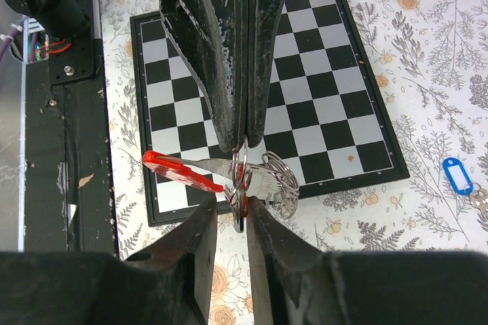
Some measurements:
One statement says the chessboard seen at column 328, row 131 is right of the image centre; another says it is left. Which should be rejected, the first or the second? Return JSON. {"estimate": "the second"}
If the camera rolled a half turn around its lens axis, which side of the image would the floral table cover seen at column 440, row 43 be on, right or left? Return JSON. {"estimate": "left"}
